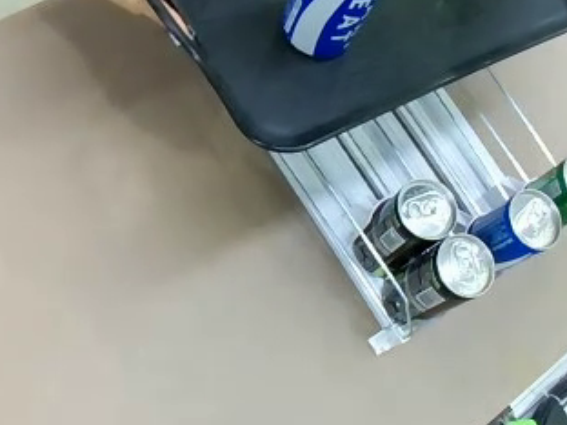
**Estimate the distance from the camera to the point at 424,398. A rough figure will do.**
Maybe 59 centimeters.

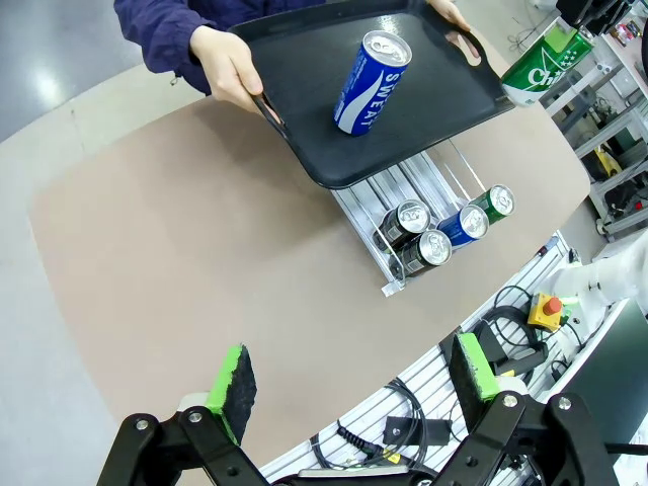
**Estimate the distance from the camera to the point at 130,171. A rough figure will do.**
Maybe 56 centimeters.

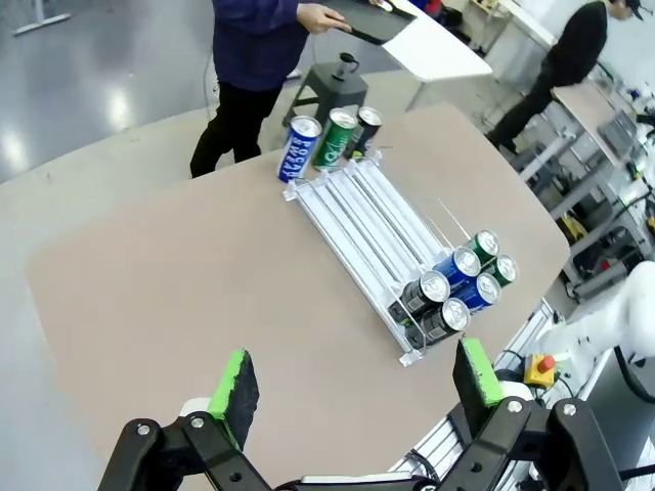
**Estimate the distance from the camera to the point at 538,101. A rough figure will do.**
Maybe 197 centimeters.

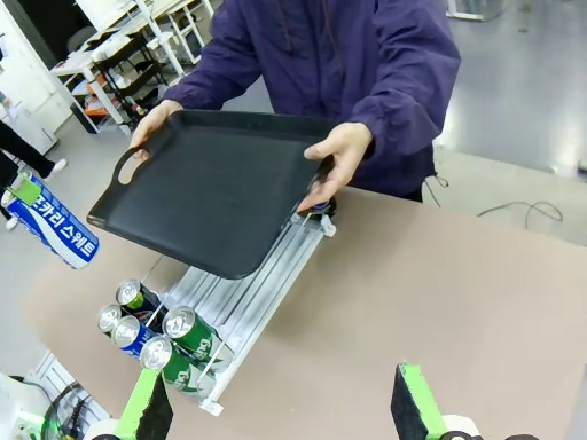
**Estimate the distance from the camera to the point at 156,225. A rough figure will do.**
Maybe 63 centimeters.

